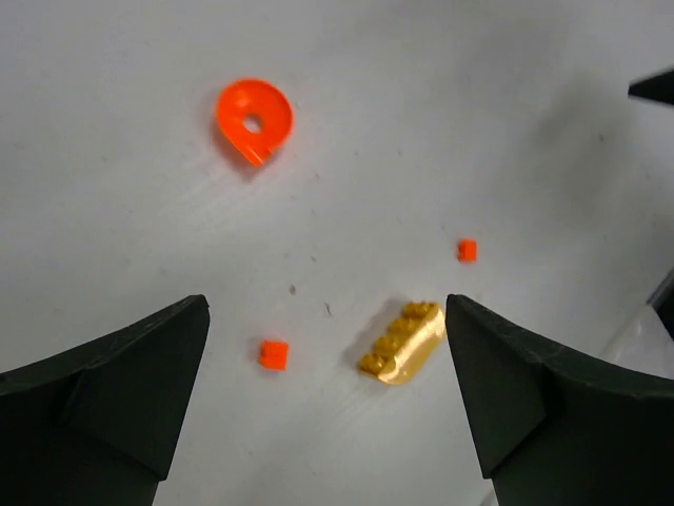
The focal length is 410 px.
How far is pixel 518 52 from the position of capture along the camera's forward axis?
0.357 m

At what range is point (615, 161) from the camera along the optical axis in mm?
381

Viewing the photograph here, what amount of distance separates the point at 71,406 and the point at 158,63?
242mm

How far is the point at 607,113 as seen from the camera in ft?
1.262

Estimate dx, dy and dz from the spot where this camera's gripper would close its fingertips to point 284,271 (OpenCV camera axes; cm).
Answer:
(-3.0, -0.8, 11.7)

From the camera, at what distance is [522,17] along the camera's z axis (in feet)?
1.191

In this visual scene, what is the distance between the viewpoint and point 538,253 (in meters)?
0.337

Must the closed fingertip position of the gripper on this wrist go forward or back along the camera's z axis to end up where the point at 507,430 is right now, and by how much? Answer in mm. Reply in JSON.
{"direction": "back", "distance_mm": 52}

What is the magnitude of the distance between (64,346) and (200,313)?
127 mm

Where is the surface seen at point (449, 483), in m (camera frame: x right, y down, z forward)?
(0.077, 0.158, 0.288)

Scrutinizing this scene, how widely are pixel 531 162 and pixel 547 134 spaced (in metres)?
0.034

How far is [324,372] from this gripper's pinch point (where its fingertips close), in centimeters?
13.2

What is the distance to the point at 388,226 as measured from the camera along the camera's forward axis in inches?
11.62

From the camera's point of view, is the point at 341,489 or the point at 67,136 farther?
the point at 341,489

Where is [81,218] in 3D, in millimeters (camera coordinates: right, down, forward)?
(-147, -23, 232)

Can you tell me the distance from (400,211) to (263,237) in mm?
101

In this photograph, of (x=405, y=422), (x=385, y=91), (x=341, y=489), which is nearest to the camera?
(x=341, y=489)

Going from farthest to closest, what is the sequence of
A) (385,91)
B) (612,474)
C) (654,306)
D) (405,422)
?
(654,306) → (385,91) → (405,422) → (612,474)

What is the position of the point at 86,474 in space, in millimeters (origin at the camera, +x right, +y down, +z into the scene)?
(-50, 43, 81)

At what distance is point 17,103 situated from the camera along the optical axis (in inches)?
8.98

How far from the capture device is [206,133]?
0.261 meters

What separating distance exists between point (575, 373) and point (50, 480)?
0.317ft

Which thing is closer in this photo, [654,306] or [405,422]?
[405,422]

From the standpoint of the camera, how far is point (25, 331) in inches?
8.54

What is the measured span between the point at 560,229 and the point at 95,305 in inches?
13.79

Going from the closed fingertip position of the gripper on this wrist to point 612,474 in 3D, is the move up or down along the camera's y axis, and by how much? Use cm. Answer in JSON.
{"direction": "down", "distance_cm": 1.7}

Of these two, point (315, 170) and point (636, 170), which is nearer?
point (315, 170)
